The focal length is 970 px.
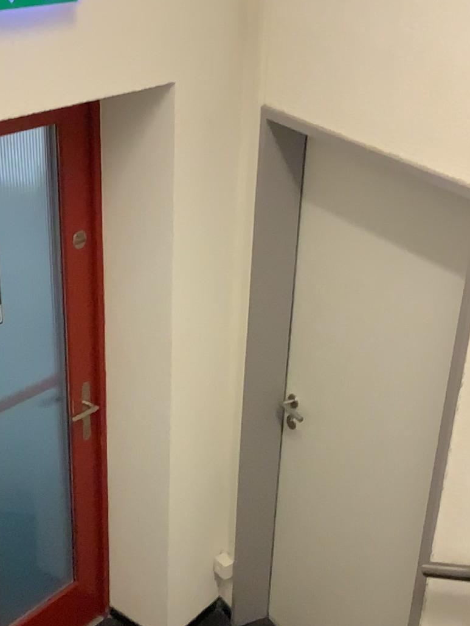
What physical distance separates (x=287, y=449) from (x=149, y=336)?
0.72 metres

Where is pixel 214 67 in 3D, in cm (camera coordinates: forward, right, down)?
(290, -6, -72)

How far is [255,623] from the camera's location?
3.76m

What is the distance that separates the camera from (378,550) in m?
3.11

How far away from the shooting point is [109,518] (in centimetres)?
356

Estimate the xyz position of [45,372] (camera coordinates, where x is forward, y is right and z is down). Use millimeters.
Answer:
(4155, -817, 257)

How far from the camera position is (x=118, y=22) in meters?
2.52

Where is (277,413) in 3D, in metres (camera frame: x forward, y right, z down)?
(3.45, 0.15, 0.36)

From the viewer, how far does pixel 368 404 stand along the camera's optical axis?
3023 millimetres

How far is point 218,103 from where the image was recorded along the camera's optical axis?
116 inches

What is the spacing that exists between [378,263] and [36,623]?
1.90 m

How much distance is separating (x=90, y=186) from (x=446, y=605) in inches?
64.7

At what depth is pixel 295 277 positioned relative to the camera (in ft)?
10.5

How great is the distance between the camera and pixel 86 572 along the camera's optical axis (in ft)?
12.1

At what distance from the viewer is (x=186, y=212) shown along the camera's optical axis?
3024 mm
